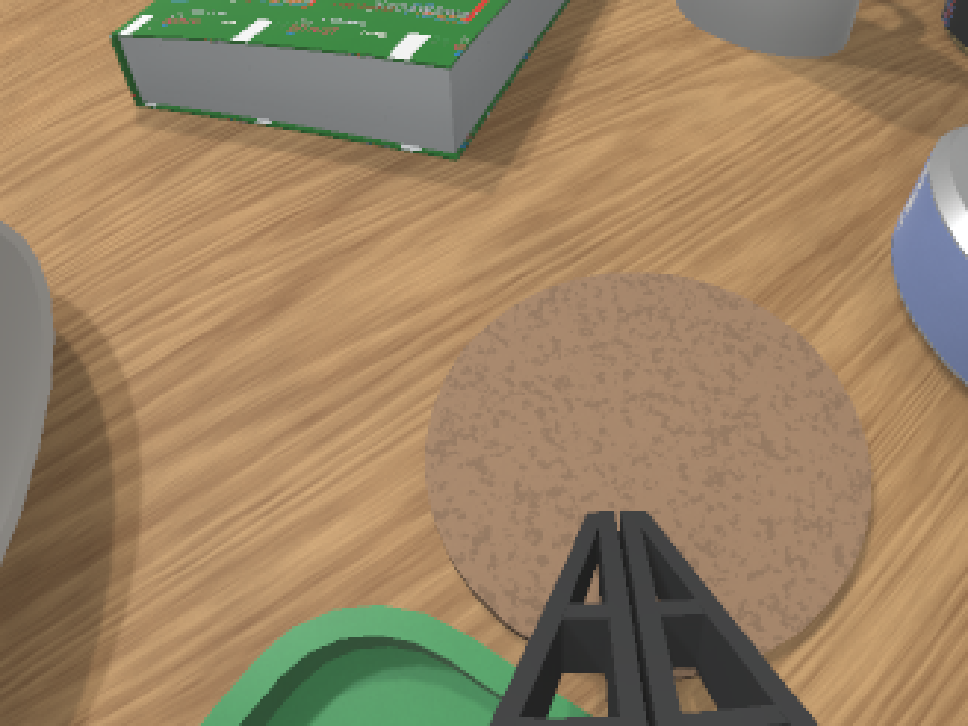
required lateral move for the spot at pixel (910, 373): Right.
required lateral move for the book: Left.
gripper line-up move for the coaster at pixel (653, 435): Right: 0.4 inches, up: 0.2 inches.
